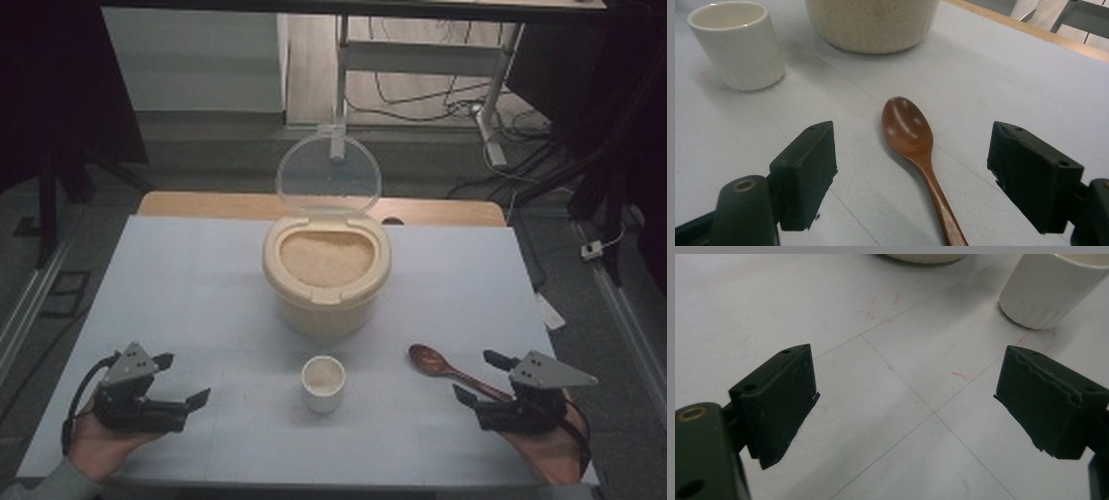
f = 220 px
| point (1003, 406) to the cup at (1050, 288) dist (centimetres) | 10.3 |
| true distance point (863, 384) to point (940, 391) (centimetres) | 5.9 |
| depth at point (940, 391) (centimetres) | 17.2 |
